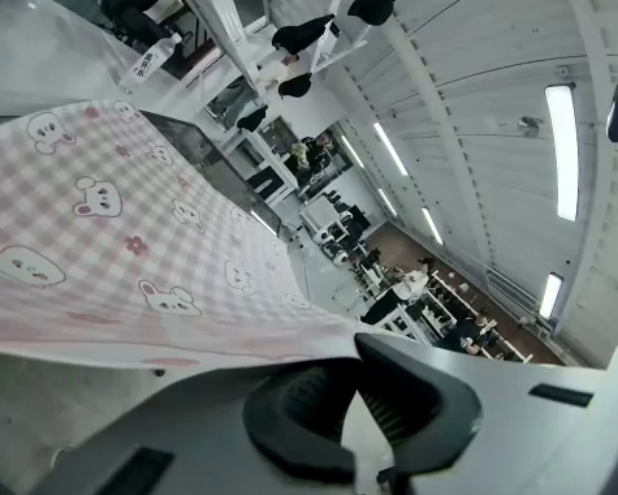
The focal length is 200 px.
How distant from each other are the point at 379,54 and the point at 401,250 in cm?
354.8

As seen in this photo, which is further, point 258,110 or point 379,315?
point 379,315

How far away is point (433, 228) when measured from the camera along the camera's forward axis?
3.52 metres

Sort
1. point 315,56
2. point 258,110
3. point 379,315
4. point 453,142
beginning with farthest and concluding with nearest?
1. point 379,315
2. point 453,142
3. point 258,110
4. point 315,56

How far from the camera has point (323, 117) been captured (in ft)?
10.67

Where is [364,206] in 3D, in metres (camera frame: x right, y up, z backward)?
(1.139, 0.848, -3.872)

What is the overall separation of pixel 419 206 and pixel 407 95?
2060 millimetres

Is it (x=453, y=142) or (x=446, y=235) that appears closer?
(x=453, y=142)

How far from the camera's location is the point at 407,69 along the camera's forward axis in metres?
1.68

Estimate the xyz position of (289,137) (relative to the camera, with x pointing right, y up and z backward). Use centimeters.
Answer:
(-43.8, 210.6, -352.0)

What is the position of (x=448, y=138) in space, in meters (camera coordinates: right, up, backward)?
(1.794, 1.453, -1.958)

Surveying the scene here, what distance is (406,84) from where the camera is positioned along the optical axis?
2.01 meters

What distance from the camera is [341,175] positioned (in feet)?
11.89

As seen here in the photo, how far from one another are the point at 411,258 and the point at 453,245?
1.01m

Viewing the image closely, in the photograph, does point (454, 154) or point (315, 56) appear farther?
point (454, 154)

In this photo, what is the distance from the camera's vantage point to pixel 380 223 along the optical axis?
13.138ft

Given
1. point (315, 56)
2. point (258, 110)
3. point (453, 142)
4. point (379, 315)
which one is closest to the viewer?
point (315, 56)

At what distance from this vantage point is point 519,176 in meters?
1.36

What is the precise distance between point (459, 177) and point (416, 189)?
3.450 feet

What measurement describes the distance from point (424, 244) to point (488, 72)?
335.6 centimetres

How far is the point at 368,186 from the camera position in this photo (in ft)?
12.15

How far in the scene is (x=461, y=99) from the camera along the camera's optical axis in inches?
56.95

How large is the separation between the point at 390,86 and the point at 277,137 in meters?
2.28
